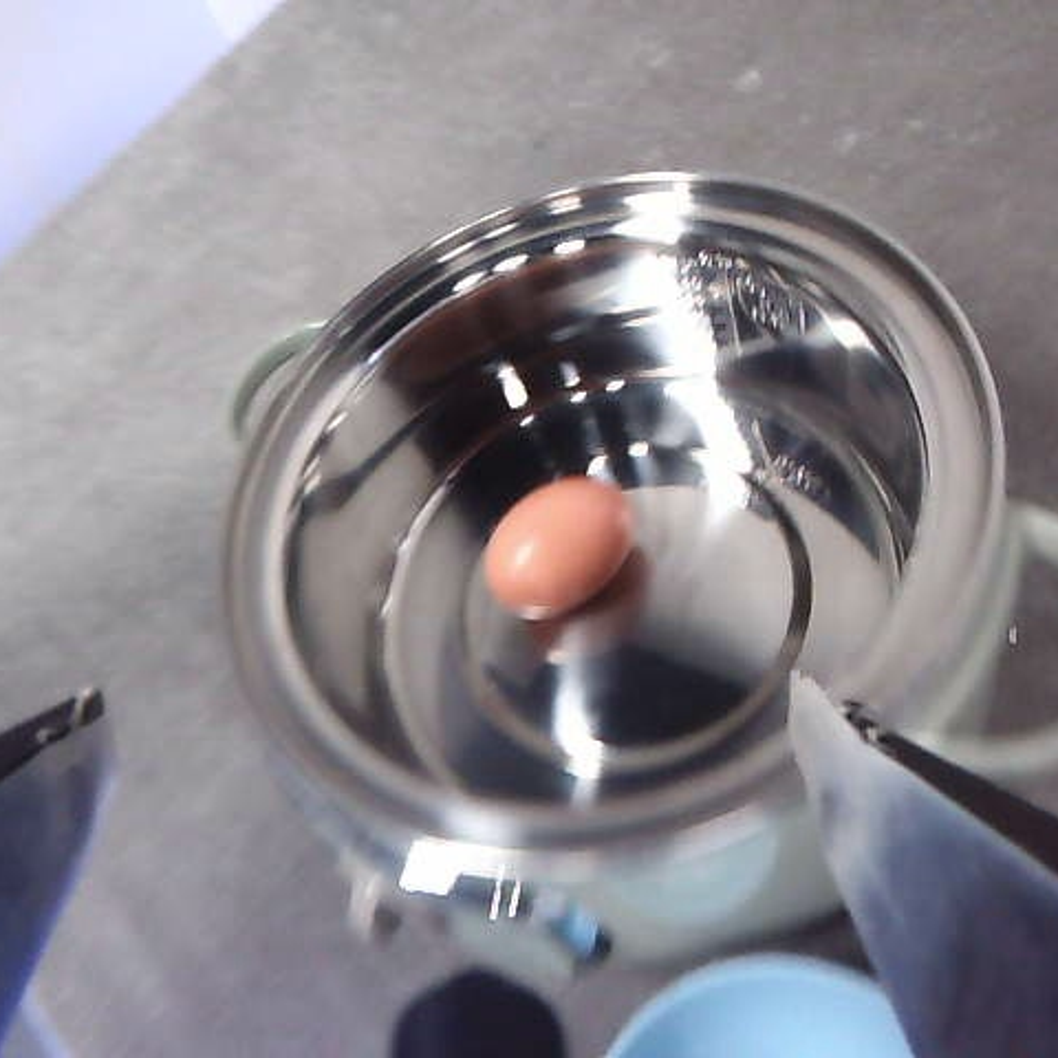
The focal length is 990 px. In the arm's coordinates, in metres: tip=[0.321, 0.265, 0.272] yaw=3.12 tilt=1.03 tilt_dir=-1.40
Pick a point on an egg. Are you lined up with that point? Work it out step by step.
Egg: pixel (556, 549)
Where the gripper would land if lowered straight down: (666, 1007)
Error right in the image: about -0.016 m
Error up in the image: about 0.138 m
Image right, in the arm's axes = (cos(yaw), sin(yaw)) = (cos(3.12), sin(3.12)) = (-1.000, 0.022)
Image up, in the arm's axes = (-sin(yaw), cos(yaw)) = (-0.022, -1.000)
Move = error right * image right + error up * image up = -0.016 * (-1.000, 0.022) + 0.138 * (-0.022, -1.000) = (0.013, -0.138) m
Goal = tip + move = (0.321, 0.265) + (0.013, -0.138) = (0.334, 0.127) m
Distance to move = sqrt(0.013^2 + (-0.138)^2) = 0.139 m
Lined up (within 0.02 m)? 0.139 >= 0.02, so no
